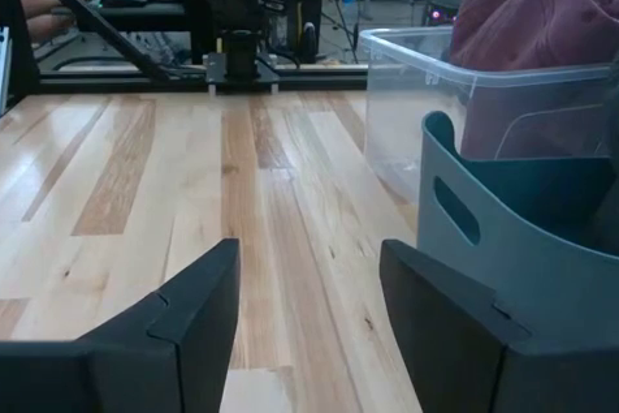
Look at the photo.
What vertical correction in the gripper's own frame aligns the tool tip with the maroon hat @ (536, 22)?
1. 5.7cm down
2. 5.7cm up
2
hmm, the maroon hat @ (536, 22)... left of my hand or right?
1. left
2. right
2
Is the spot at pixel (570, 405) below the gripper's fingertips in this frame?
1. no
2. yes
2
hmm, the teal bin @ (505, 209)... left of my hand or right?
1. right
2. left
1
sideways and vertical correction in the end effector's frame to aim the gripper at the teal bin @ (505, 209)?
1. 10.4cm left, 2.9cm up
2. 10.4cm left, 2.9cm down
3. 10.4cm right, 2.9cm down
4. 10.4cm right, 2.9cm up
3
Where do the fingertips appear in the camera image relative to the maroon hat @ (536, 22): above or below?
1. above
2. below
2
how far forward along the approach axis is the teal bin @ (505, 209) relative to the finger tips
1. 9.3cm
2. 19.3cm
1
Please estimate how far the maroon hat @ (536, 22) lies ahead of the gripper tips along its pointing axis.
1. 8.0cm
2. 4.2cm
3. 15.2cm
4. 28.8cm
4
